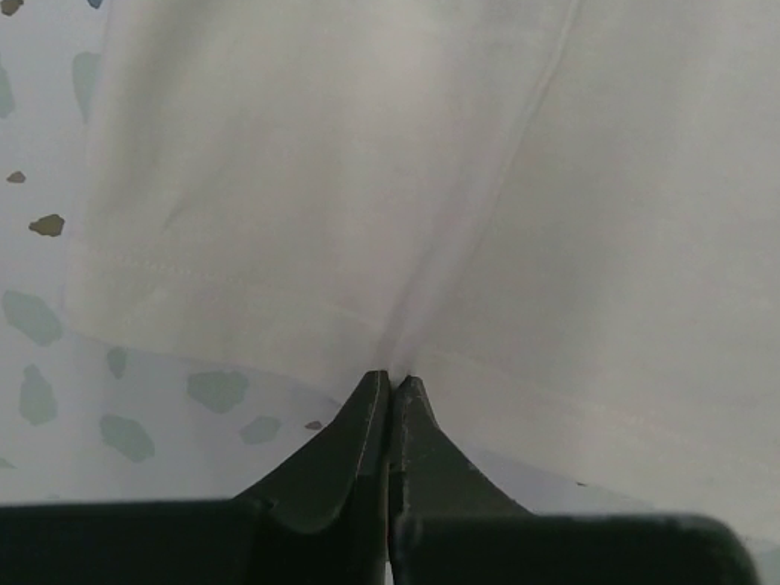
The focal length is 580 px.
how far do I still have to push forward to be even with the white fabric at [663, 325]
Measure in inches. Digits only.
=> 0.6
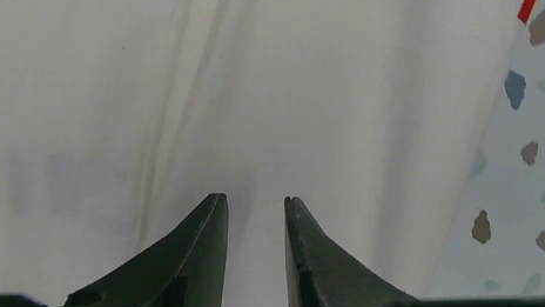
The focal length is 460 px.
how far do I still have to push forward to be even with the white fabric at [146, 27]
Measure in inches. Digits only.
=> 2.6
